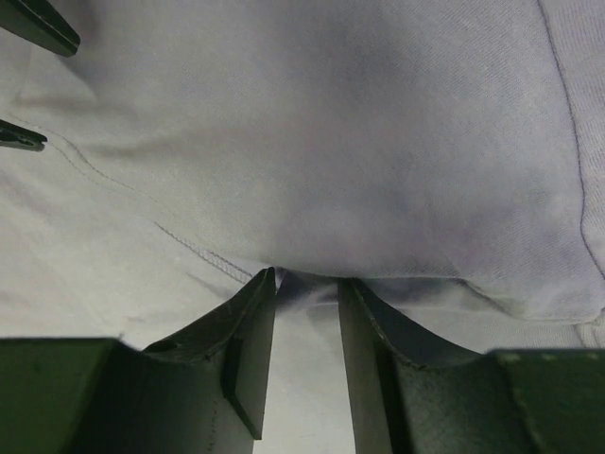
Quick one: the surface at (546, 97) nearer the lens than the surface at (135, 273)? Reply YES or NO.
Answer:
YES
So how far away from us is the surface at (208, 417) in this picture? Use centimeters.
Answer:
5.9
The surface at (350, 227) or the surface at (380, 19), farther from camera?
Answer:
surface at (350, 227)
